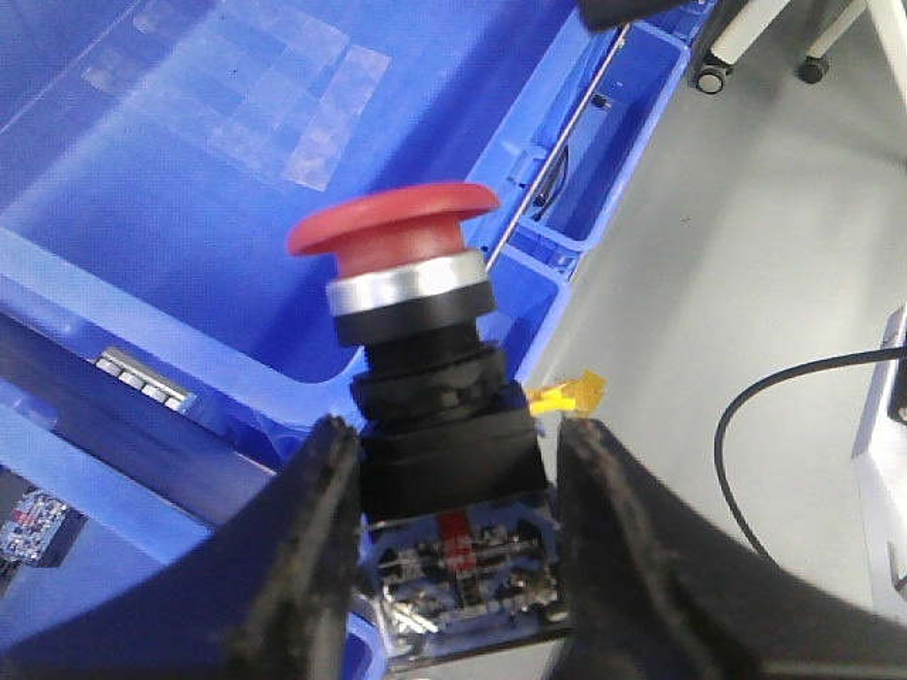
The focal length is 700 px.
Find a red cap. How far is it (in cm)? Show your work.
Location: (376, 233)
Edges: (290, 251), (499, 205)
Size in the image = √((499 - 290)² + (251 - 205)²) = 214 px
Physical size ≈ 3.7 cm
Depth = focal length · physical size / size in the image = 700 · 3.7 / 214 = 12.1 cm
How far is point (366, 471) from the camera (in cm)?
11.4
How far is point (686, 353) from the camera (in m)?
1.372
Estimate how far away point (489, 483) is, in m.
0.113
